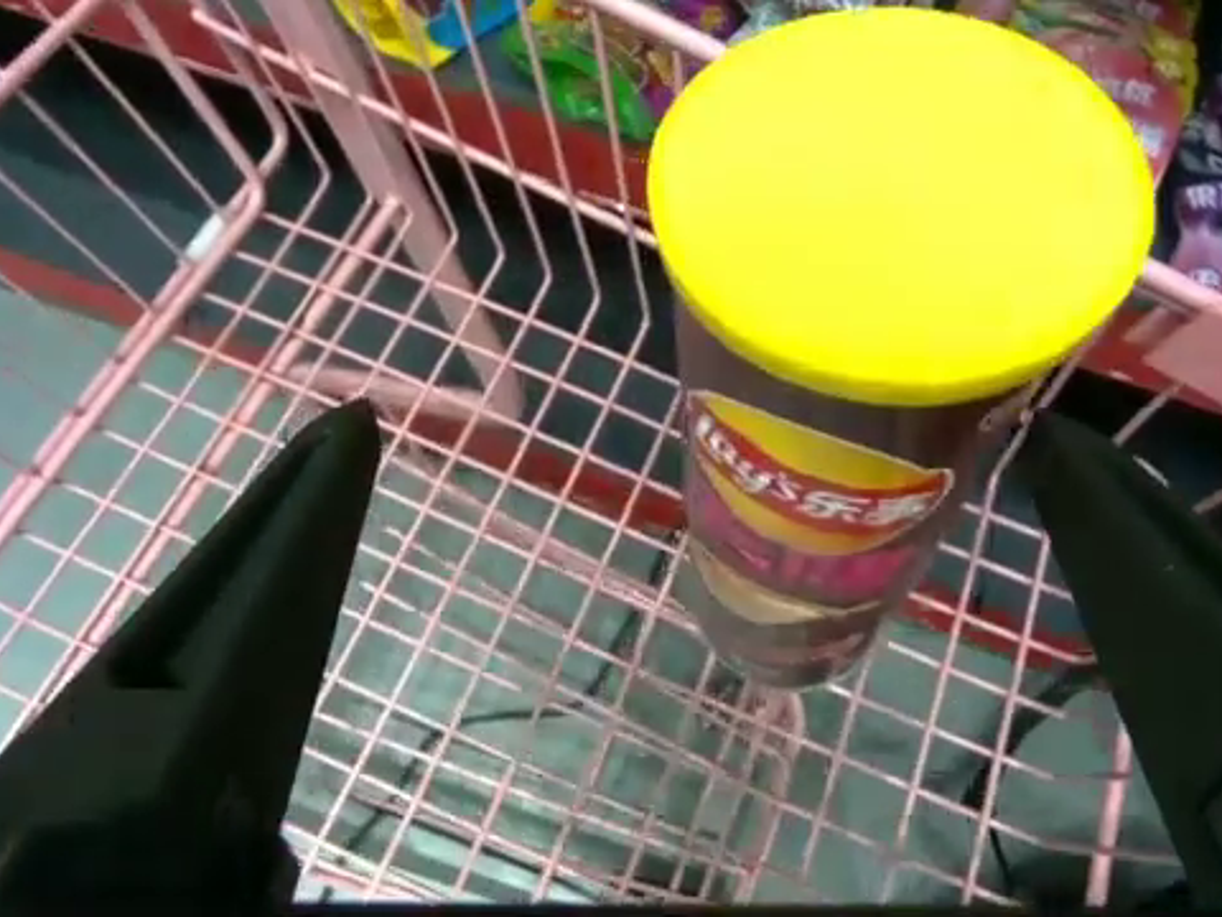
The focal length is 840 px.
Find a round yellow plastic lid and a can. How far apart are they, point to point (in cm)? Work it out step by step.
Round yellow plastic lid: pixel (902, 179), depth ~ 11.4 cm
Can: pixel (851, 199), depth ~ 11.3 cm
Gap across the image ~ 0.8 cm
Depth gap = 11.4 - 11.3 = 0.1 cm
Distance = sqrt(gap across the image**2 + depth gap**2) = sqrt(0.8**2 + 0.1**2) = 0.8 cm
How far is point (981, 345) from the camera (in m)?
0.105
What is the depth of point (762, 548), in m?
0.171
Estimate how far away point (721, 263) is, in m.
0.110
